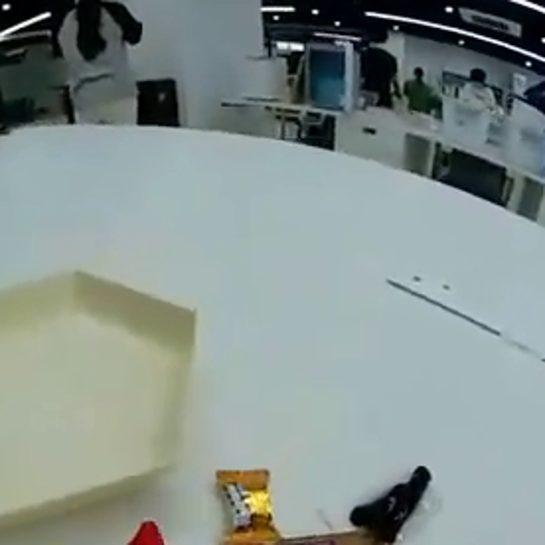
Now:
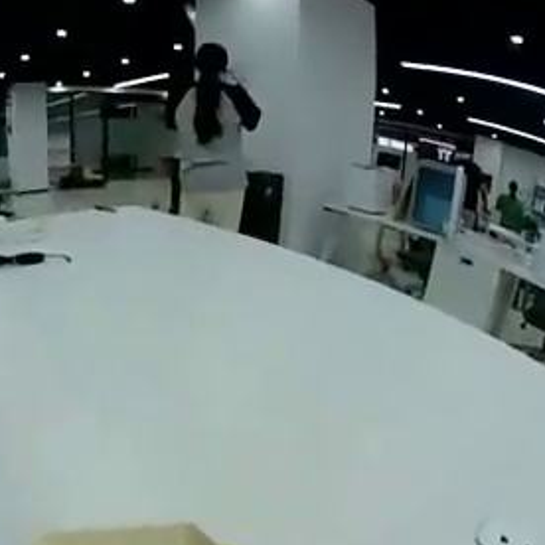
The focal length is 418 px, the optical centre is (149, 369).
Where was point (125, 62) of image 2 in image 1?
[6, 7]
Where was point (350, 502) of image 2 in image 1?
[244, 258]
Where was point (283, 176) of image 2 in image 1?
[175, 81]
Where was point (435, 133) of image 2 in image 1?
[333, 30]
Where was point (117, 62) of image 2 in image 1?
out of view
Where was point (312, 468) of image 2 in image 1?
[203, 242]
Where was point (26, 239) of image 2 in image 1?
out of view
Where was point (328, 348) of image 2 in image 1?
[215, 176]
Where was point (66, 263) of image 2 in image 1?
out of view
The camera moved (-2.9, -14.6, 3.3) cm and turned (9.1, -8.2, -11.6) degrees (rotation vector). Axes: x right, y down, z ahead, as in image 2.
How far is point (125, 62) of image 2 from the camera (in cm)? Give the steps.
In image 1: (6, 7)
Lens distortion: too large to triangulate
Depth by eye ≈ 484.5 cm
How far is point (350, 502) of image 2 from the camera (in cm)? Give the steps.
In image 1: (244, 258)
Lens distortion: too large to triangulate
Depth by eye ≈ 34.8 cm
